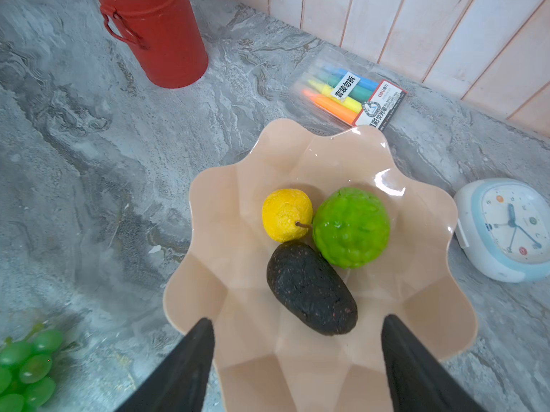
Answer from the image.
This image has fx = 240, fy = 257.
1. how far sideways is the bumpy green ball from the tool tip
That's 4.8 centimetres right.
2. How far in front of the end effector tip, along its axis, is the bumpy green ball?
10.5 centimetres ahead.
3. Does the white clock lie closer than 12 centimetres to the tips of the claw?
no
